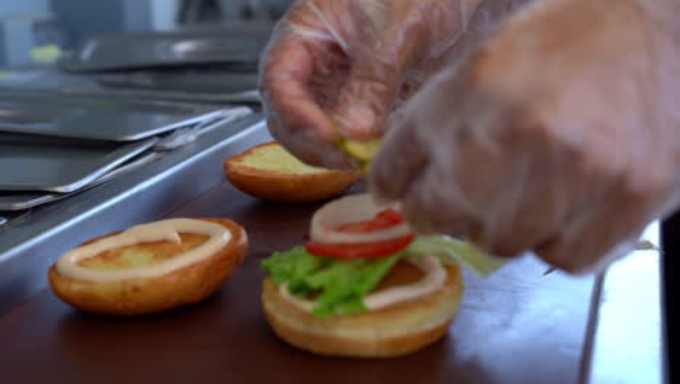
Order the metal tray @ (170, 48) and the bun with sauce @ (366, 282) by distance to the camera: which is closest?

the bun with sauce

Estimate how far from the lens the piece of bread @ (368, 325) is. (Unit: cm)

61.7 centimetres

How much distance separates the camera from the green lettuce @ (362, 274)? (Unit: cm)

63.5 centimetres

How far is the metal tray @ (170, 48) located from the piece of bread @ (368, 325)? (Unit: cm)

67.5 centimetres

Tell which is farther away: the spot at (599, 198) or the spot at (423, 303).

the spot at (423, 303)

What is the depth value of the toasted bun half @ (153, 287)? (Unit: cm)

64.7 centimetres

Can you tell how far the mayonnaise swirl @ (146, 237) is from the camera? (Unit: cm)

70.2 centimetres

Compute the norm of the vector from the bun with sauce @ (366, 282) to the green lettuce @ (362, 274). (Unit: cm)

1.0 centimetres

